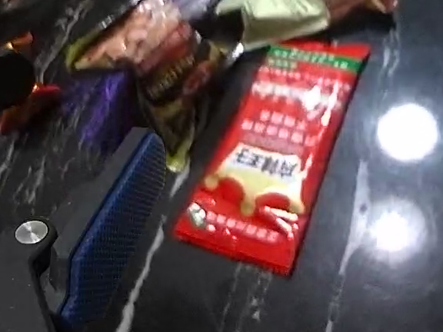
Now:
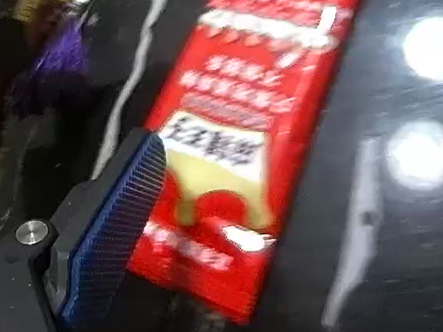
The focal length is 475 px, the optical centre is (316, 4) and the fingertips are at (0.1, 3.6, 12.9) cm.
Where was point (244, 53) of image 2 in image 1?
[284, 109]
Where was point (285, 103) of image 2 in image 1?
[312, 141]
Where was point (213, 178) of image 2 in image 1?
[267, 185]
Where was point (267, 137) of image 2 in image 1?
[301, 161]
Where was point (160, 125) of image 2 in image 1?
[225, 154]
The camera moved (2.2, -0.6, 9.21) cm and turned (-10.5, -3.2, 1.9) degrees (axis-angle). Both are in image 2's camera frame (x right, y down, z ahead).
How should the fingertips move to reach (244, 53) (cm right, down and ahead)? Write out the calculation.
Same point in image 1: (284, 109)
Lens distortion: small
Without the rotation = (284, 109) rotated by (10.5, 3.2, -1.9) degrees = (313, 21)
Disparity in x = 313 − 244 = 69 px
Pixels from centre = 313 − 316 = -3 px
Depth = (focal length × move right − pixels from centre × move ahead) / disparity = (475 × 2.2 − (-3) × 9.21) / 69 = (1045 − (-27.63)) / 69 = 1072.63 / 69 = 15.5 cm
Right of the camera = (x − centre x) × depth / focal length = (244 − 316) × 15.5 / 475 = -2.3 cm
Down from the camera = (y − centre y) × depth / focal length = (53 − 4) × 15.5 / 475 = 1.6 cm
From the fingertips = (right, down, depth) − fingertips = (-2.3, 1.6, 15.5) − (0.1, 3.6, 12.9) = (-2.4, -2.0, 2.6) cm
Between the fingers? no
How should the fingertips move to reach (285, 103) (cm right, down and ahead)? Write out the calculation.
Same point in image 1: (312, 141)
Lens distortion: small
Without the rotation = (312, 141) rotated by (10.5, 3.2, -1.9) degrees = (341, 50)
Disparity in x = 341 − 285 = 56 px
Pixels from centre = 341 − 316 = 25 px
Depth = (focal length × move right − pixels from centre × move ahead) / disparity = (475 × 2.2 − 25 × 9.21) / 56 = (1045 − 230.25) / 56 = 814.75 / 56 = 14.5 cm
Right of the camera = (x − centre x) × depth / focal length = (285 − 316) × 14.5 / 475 = -0.9 cm
Down from the camera = (y − centre y) × depth / focal length = (103 − 4) × 14.5 / 475 = 3.0 cm
From the fingertips = (right, down, depth) − fingertips = (-0.9, 3.0, 14.5) − (0.1, 3.6, 12.9) = (-1.0, -0.6, 1.6) cm
Between the fingers? no
